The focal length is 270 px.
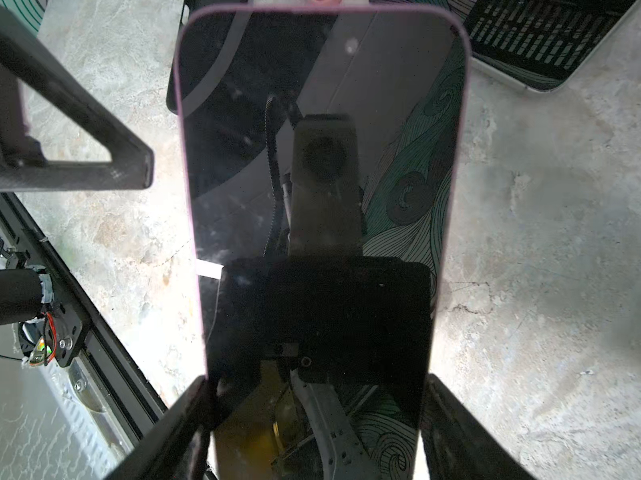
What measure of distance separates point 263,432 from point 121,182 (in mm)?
102

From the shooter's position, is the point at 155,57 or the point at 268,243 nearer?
the point at 268,243

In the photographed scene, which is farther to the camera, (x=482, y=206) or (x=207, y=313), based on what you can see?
(x=482, y=206)

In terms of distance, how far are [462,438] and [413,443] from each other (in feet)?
0.061

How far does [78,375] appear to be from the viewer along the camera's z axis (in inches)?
12.68

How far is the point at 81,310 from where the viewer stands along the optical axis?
1.063 ft

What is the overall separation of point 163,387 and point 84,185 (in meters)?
0.246

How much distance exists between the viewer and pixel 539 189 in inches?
6.53

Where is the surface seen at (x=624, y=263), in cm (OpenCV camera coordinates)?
(16.6, 1.2, 15.1)

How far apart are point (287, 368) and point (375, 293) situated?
0.036 metres

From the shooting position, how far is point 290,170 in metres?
0.072

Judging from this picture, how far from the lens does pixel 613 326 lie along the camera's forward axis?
0.151 metres

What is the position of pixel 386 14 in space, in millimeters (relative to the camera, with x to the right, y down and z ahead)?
(15, -49, 62)

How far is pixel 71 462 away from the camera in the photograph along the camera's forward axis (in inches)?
12.61

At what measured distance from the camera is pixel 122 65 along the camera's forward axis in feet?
1.049

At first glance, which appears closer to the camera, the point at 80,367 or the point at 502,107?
the point at 502,107

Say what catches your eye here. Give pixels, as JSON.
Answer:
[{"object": "phone", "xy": [319, 166]}]

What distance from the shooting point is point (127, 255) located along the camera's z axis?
0.999 feet
